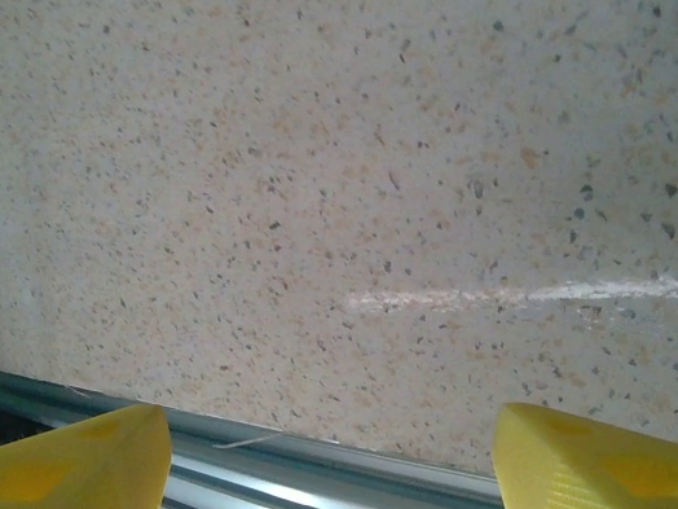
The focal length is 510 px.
- farther from viewpoint point (466, 299) vs point (12, 132): Point (12, 132)
- point (670, 48) depth: 11.4 cm
- point (406, 402) distance from lens: 18.9 cm
